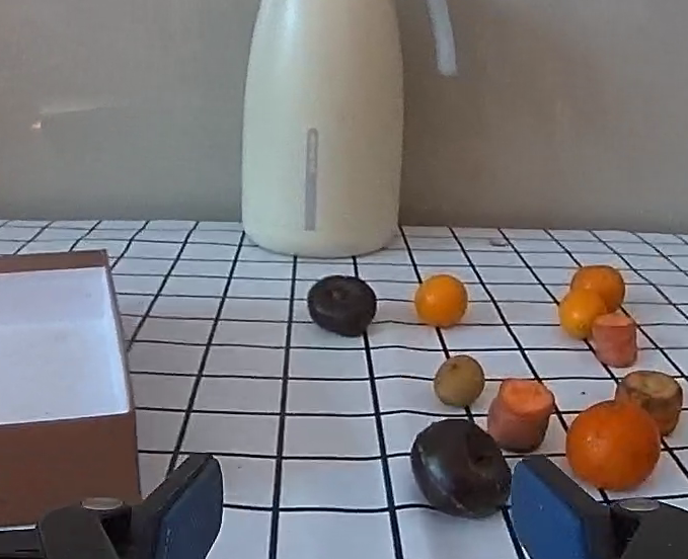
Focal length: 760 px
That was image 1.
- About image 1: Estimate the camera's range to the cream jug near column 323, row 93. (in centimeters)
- 56.7 cm from the camera.
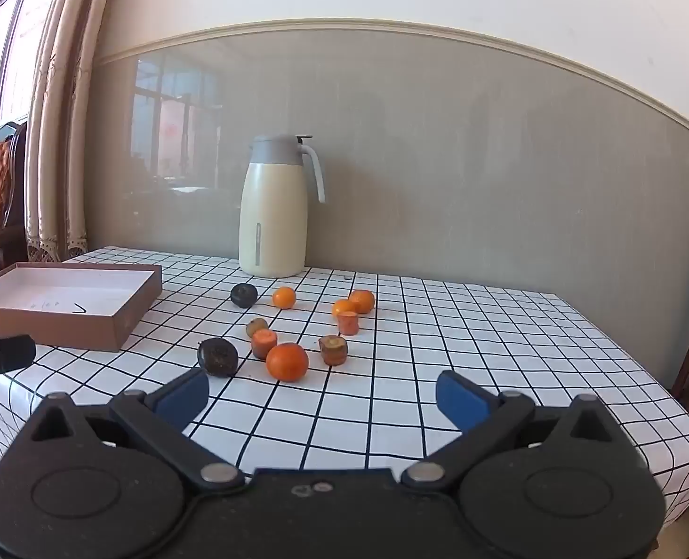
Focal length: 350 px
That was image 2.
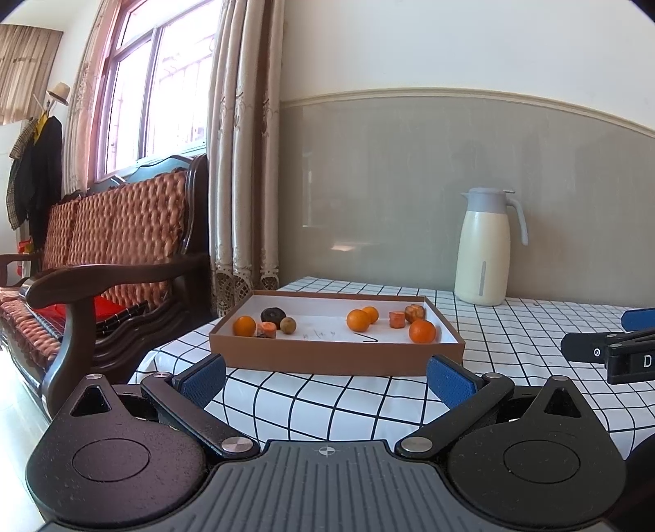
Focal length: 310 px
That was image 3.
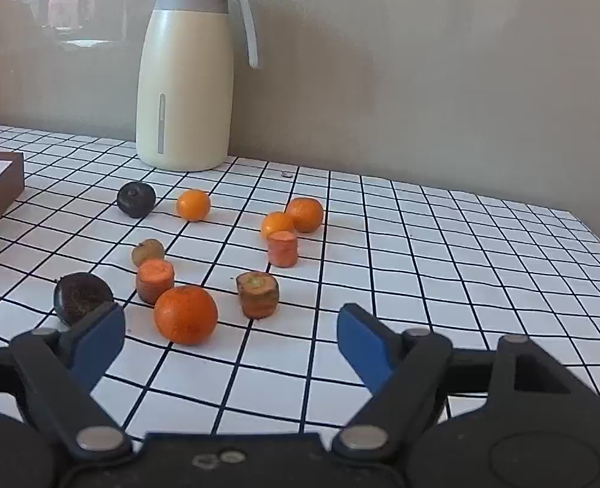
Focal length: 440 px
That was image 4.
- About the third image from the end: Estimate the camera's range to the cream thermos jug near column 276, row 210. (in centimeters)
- Estimated at 62.2 cm.
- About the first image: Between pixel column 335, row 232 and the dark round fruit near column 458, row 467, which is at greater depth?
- Pixel column 335, row 232, by depth.
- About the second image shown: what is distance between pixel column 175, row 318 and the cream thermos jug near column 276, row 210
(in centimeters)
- My estimate is 27.4 cm.
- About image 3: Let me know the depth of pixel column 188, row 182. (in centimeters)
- Depth: 87.4 cm.
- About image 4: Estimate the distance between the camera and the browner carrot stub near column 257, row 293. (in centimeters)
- Its depth is about 32.5 cm.
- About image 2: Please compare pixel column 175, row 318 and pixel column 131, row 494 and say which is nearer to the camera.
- Looks like pixel column 131, row 494.
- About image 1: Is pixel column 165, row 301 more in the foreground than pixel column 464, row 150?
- Yep.
